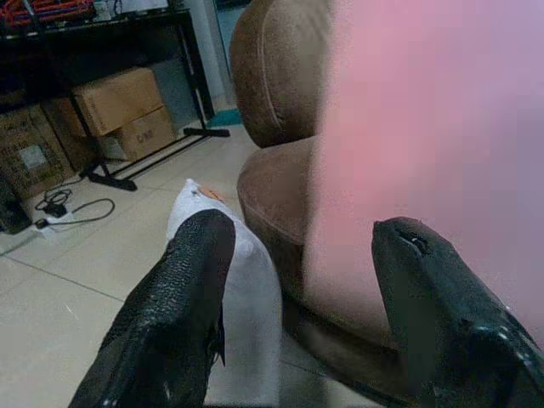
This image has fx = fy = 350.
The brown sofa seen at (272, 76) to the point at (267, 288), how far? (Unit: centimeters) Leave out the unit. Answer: 39.6
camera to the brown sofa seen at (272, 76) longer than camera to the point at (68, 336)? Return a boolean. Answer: False
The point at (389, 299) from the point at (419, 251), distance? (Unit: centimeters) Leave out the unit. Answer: 1.9
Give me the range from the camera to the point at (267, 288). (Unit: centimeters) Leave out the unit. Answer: 47.1
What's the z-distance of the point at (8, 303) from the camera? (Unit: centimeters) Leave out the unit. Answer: 101.4
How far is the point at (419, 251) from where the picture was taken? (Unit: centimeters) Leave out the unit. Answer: 7.6
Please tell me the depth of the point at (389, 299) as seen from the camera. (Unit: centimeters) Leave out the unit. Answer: 8.9
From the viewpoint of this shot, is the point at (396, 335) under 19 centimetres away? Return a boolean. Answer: True
